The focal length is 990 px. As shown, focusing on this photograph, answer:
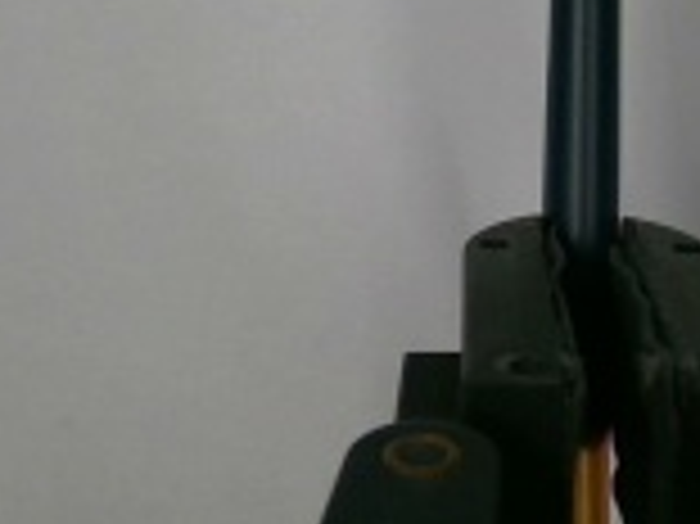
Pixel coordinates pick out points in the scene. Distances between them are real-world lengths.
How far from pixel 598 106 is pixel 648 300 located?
1.8cm

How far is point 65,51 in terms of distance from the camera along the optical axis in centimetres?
15.7

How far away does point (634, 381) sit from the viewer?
0.259 ft

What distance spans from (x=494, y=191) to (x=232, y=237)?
0.040 m

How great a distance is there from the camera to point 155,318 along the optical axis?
153 millimetres

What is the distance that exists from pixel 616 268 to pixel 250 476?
3.18 inches

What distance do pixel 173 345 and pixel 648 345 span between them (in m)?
0.092

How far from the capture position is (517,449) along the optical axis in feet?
0.230

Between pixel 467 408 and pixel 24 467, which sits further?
pixel 24 467

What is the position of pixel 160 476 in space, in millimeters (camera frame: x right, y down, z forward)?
(-27, 32, 152)

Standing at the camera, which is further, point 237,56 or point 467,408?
point 237,56

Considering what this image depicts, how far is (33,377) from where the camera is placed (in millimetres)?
155

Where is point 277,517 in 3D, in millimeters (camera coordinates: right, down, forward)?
(-10, 38, 149)

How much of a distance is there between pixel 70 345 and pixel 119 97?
3.8 centimetres

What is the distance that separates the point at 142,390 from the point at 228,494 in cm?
2.0

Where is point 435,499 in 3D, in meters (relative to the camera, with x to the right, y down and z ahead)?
(0.006, 0.015, 0.063)

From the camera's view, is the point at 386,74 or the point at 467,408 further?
the point at 386,74

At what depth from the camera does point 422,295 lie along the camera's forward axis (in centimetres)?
14.7

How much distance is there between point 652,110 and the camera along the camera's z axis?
142mm

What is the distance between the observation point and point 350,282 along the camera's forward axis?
0.148 metres

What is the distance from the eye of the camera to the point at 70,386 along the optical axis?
0.507 ft
